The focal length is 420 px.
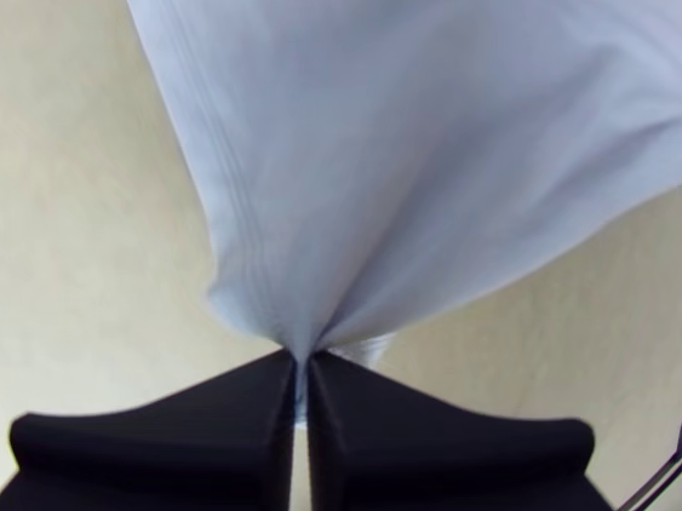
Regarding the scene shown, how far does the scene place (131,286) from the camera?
0.497 feet

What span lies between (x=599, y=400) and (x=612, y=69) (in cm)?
19.5

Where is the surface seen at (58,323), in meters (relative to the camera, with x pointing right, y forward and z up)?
(-0.117, 0.145, -0.030)

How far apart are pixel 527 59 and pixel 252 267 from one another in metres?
0.16

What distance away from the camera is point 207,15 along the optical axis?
0.15 metres

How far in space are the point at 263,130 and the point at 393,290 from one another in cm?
8.1

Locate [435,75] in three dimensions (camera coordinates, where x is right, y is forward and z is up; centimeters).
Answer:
(4.2, 16.7, 7.7)

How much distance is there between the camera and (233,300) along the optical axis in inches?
6.32

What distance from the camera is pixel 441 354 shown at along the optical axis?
0.18 meters

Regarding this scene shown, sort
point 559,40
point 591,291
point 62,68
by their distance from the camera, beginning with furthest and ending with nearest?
1. point 591,291
2. point 559,40
3. point 62,68

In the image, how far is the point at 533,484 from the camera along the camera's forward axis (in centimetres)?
4.0

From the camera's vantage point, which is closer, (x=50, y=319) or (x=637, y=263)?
(x=50, y=319)

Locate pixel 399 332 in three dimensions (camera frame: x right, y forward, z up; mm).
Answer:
(25, 178, -33)

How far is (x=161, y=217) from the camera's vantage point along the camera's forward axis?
0.499 feet

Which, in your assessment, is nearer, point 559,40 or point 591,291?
point 559,40

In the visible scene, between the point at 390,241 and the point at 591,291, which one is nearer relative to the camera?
the point at 390,241

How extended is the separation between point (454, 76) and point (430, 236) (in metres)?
0.07

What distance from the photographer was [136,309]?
153 mm

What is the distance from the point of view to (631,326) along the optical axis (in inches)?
8.53

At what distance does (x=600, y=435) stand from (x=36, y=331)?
1.068 ft

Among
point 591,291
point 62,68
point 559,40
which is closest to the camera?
point 62,68

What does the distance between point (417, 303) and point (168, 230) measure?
10.3 centimetres

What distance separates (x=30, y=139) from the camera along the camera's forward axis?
135mm
